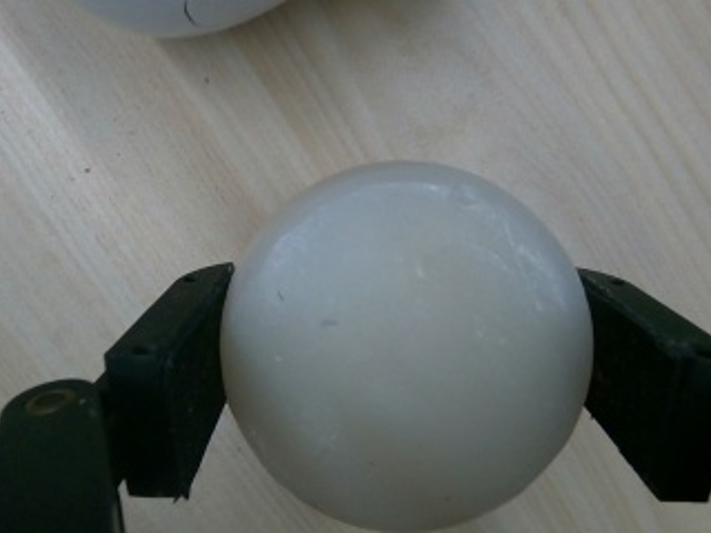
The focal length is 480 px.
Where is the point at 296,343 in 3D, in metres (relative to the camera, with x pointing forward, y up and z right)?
(0.076, -0.012, -0.009)

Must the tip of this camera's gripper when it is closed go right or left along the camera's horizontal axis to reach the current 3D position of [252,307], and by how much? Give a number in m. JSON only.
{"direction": "left", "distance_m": 0.025}

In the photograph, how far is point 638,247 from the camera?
0.504 feet

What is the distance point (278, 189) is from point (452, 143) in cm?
5.4

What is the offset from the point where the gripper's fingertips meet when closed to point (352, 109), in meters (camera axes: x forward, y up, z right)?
(0.031, 0.053, -0.010)

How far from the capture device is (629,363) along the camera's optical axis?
7.6 cm

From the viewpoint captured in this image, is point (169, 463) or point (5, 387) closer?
point (169, 463)

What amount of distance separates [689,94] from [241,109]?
5.52 inches

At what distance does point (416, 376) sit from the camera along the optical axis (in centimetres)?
7.5

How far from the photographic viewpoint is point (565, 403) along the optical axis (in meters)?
0.079

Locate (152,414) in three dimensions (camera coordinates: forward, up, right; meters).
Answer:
(0.065, -0.020, -0.028)

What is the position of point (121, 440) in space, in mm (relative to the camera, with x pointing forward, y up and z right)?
(67, -24, -33)

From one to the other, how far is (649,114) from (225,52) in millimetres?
132

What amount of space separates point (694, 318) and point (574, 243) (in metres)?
0.048

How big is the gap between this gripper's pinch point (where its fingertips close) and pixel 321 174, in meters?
0.050

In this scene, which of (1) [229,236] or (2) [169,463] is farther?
(1) [229,236]

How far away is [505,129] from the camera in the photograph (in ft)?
0.485

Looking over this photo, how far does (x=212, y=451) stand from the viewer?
0.146 metres

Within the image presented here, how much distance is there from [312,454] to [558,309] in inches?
1.82

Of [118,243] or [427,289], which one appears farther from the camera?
[118,243]

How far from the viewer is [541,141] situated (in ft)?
0.489

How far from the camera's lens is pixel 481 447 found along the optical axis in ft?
0.252

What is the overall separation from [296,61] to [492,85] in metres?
0.059

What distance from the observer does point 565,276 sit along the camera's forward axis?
0.079m

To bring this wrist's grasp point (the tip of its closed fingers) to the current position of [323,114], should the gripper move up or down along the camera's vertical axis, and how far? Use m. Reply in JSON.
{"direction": "up", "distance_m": 0.052}
